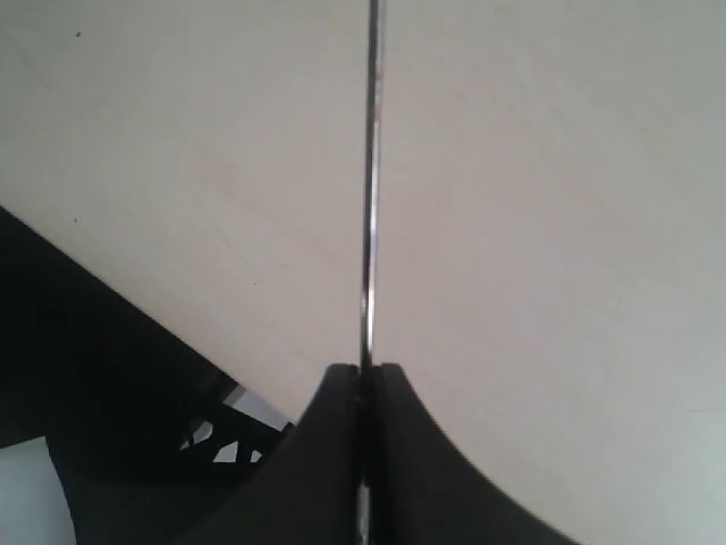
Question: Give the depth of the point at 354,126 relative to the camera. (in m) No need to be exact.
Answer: About 0.24 m from the camera.

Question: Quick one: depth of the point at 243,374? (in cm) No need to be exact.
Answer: Around 27 cm.

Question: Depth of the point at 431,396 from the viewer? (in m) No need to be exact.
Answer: It's 0.26 m away.

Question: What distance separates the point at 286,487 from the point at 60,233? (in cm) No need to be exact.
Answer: roughly 23 cm

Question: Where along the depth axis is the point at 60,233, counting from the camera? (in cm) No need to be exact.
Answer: That's 26 cm.

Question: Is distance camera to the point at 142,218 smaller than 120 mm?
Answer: No.

